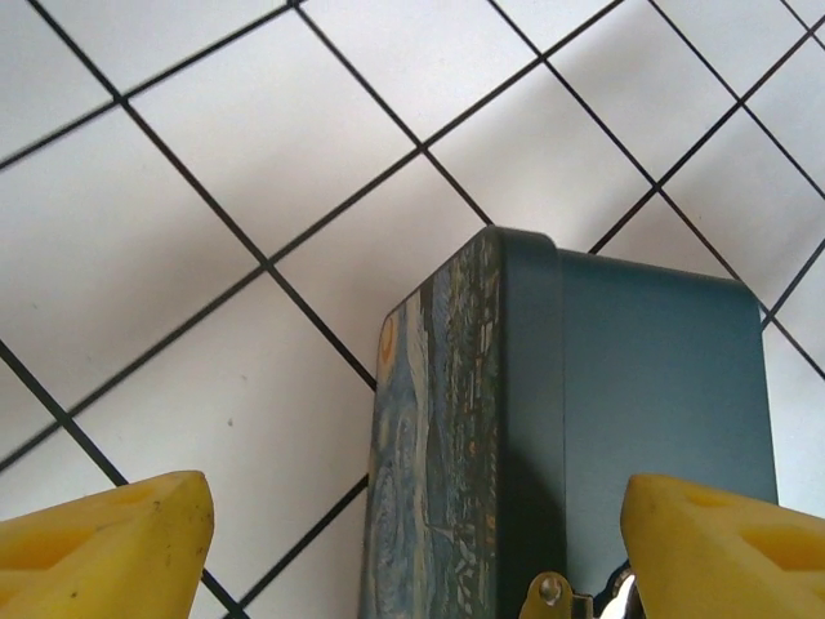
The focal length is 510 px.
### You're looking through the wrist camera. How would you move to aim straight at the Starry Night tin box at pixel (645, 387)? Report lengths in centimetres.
right by 5.2, up by 0.5

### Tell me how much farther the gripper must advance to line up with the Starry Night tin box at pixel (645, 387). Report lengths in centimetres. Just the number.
2.8

